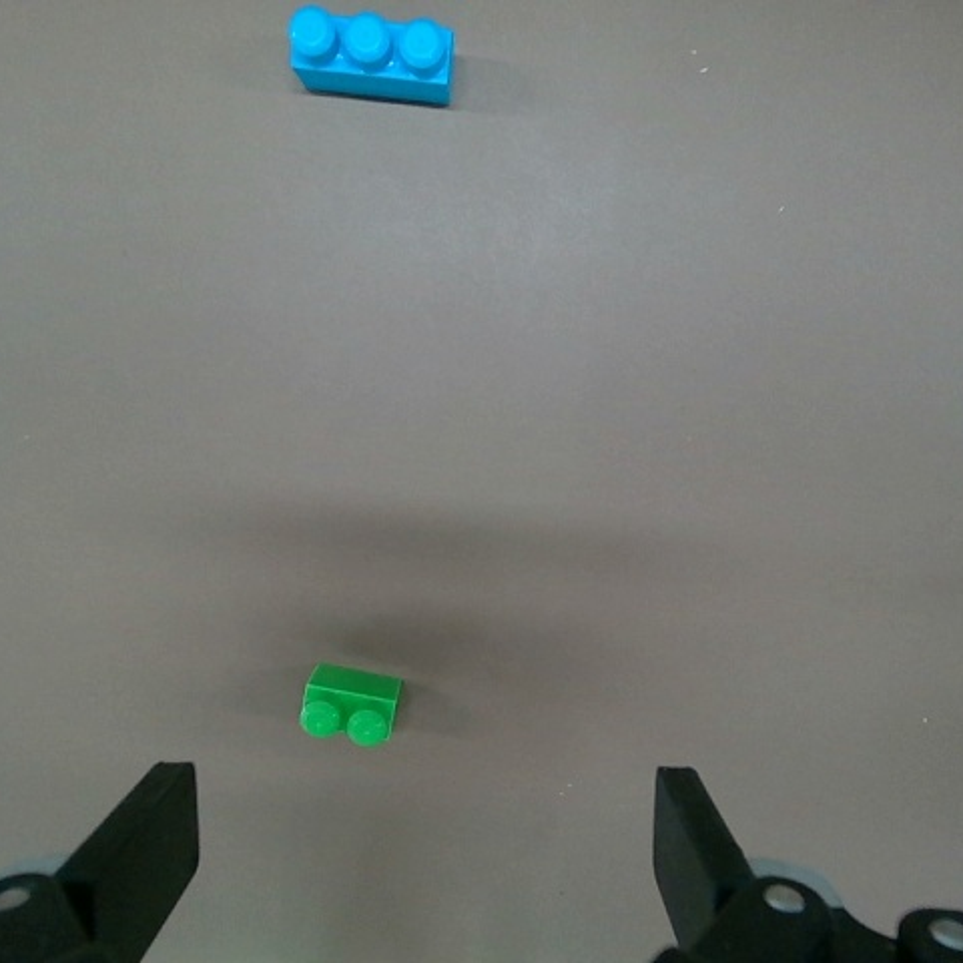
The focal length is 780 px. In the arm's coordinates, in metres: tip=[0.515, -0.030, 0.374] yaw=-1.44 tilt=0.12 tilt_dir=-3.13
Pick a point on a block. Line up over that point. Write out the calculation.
Block: pixel (362, 55)
Where the gripper would land: (470, 468)
Error right in the image ~ -0.057 m
Error up in the image ~ 0.251 m
Image right, in the arm's axes = (cos(yaw), sin(yaw)) = (cos(-1.44), sin(-1.44)) = (0.130, -0.991)
Image up, in the arm's axes = (-sin(yaw), cos(yaw)) = (0.991, 0.130)
Move = error right * image right + error up * image up = -0.057 * (0.130, -0.991) + 0.251 * (0.991, 0.130) = (0.241, 0.089) m
Goal = tip + move = (0.515, -0.030) + (0.241, 0.089) = (0.756, 0.059) m
Distance to move = sqrt(0.241**2 + 0.089**2) = 0.257 m
Lined up before moving (within 0.02 m)? 0.257 >= 0.02, so no
